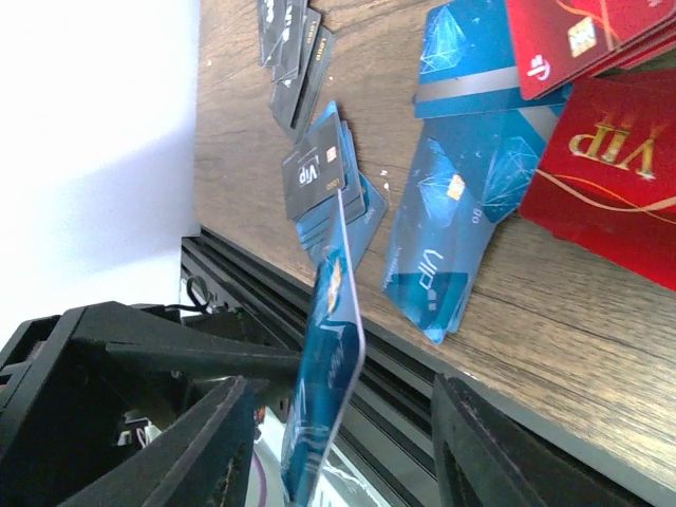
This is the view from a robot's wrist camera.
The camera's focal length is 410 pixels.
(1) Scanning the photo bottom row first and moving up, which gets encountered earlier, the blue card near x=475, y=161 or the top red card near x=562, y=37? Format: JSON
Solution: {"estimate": "the blue card"}
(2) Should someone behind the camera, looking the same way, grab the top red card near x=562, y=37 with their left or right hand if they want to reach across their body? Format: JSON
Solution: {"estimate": "left"}
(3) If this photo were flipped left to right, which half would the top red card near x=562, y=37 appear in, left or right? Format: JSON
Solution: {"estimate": "left"}
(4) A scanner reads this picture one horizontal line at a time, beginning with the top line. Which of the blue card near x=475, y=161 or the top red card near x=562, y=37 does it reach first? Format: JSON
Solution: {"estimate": "the top red card"}
